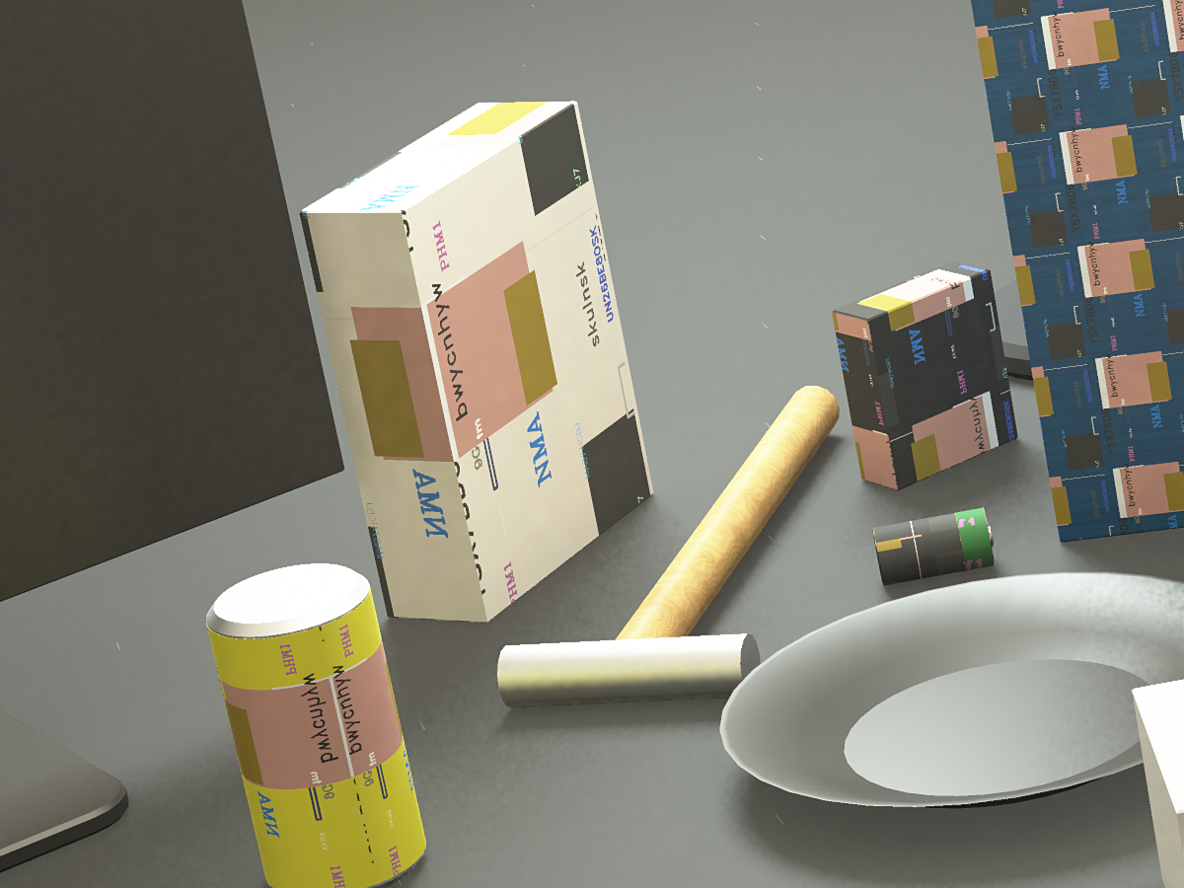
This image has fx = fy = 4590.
Distance of the hammer @ (681, 593) from camera < 5 meters?
1) No
2) Yes
2

What's the distance to the box @ (479, 358) from the camera position?
1) 1.5 meters
2) 2.1 meters
2

Quick one: depth of the can @ (317, 728)?
1) 8.6 meters
2) 1.8 meters
3) 0.8 meters
4) 3.9 meters
2

What depth does the camera see the point at (1122, 380) at?
1) 3.1 meters
2) 2.0 meters
2

distance from the hammer @ (681, 593) to the battery @ (933, 547)? A rough figure will do.
0.1 meters.

